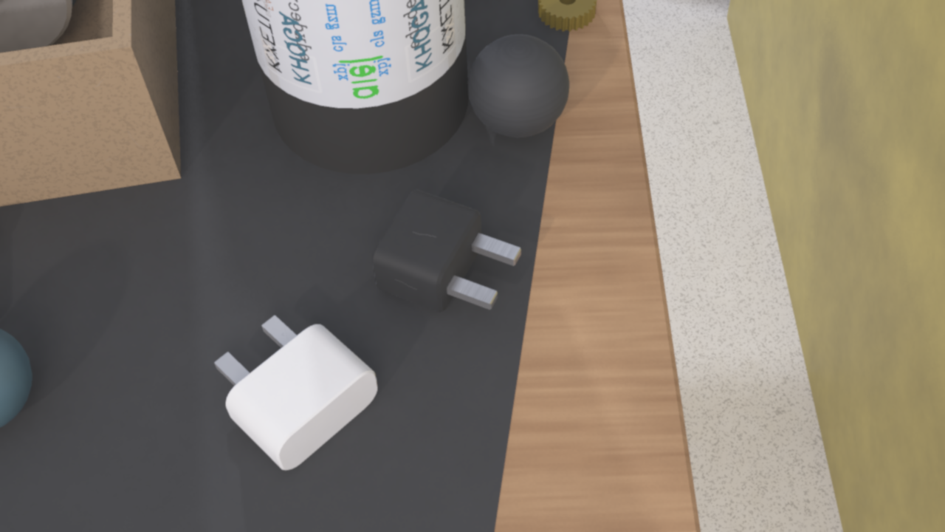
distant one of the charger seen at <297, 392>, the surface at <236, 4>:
The surface at <236, 4>.
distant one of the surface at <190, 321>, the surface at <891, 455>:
The surface at <891, 455>.
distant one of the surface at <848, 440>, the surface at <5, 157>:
The surface at <848, 440>.
